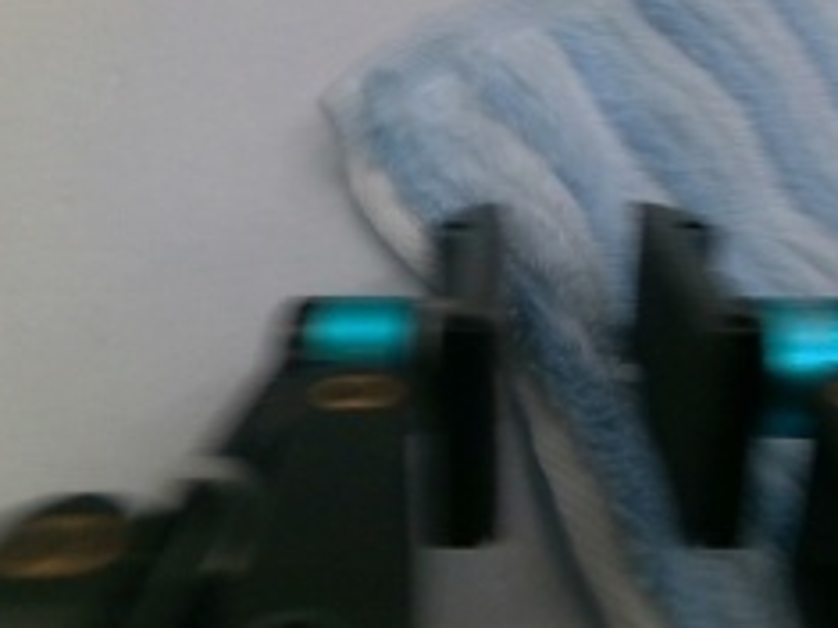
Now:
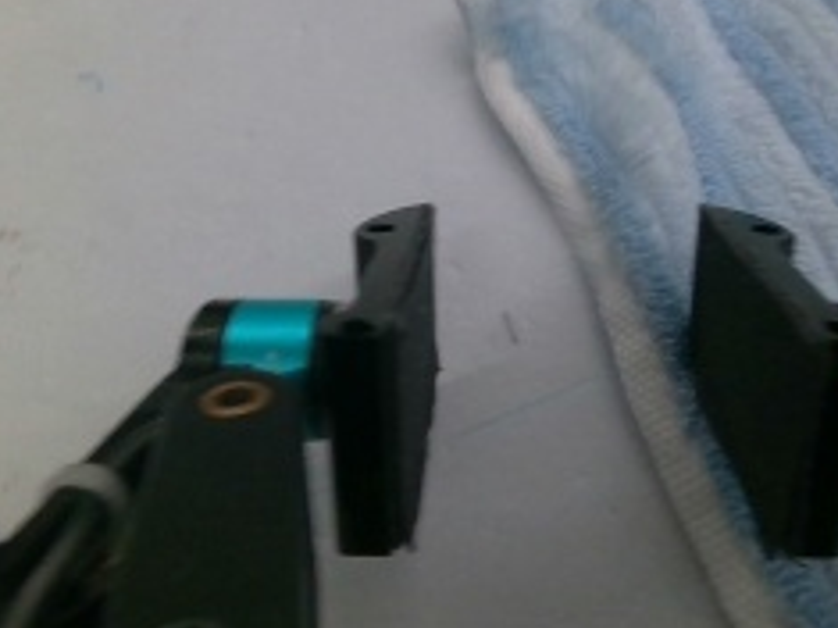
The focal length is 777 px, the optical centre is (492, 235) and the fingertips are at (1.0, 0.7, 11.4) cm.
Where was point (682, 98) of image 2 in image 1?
[589, 201]
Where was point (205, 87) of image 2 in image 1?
[7, 150]
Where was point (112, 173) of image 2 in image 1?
out of view
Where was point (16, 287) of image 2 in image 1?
out of view
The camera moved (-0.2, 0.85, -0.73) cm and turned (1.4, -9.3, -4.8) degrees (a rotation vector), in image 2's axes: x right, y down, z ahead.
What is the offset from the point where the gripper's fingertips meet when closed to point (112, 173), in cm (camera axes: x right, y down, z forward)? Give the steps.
In image 1: out of view, so can't triangulate
Depth ~ 13.8 cm
Right of the camera = (x - centre x) * depth / focal length = (112 - 492) * 13.8 / 777 = -6.7 cm
Down from the camera = (y - centre y) * depth / focal length = (173 - 235) * 13.8 / 777 = -1.1 cm
From the fingertips = (right, down, depth) - fingertips = (-6.7, -1.1, 13.8) - (1.0, 0.7, 11.4) = (-7.7, -1.8, 2.4) cm
Between the fingers? no
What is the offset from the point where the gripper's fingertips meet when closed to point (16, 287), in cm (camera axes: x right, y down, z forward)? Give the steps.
In image 1: out of view, so can't triangulate
Depth ~ 12.7 cm
Right of the camera = (x - centre x) * depth / focal length = (16 - 492) * 12.7 / 777 = -7.8 cm
Down from the camera = (y - centre y) * depth / focal length = (287 - 235) * 12.7 / 777 = 0.8 cm
From the fingertips = (right, down, depth) - fingertips = (-7.8, 0.8, 12.7) - (1.0, 0.7, 11.4) = (-8.8, 0.1, 1.3) cm
Between the fingers? no
